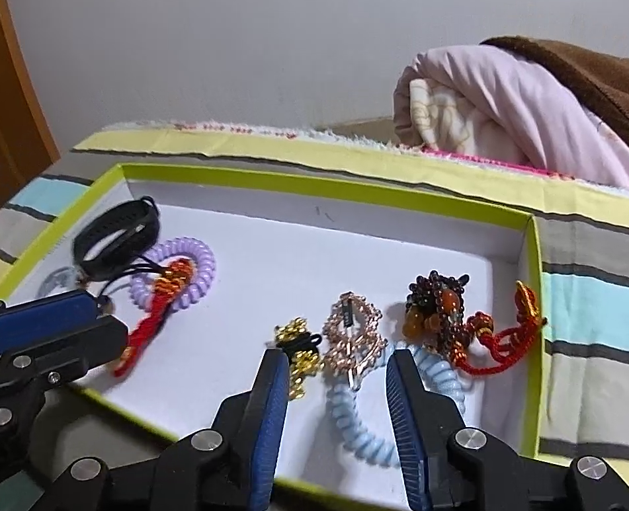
1. what depth is pixel (x=171, y=270) at
0.20 metres or so.
2. What's the camera's distance to the rose-gold clip @ (x=354, y=340)?
The rose-gold clip @ (x=354, y=340) sits about 0.17 metres away.
3. The gold charm @ (x=298, y=340) from pixel (x=171, y=270), distance?
They're about 0.08 metres apart.
4. Calculate the distance from pixel (x=249, y=213) to the rose-gold clip @ (x=354, y=340).
About 0.12 metres, straight-line.
5. How much distance separates the camera from the gold charm @ (x=298, y=340)?
Roughly 0.17 metres.
6. Pixel (x=259, y=61) is how far from pixel (x=176, y=283)?
1.08 metres
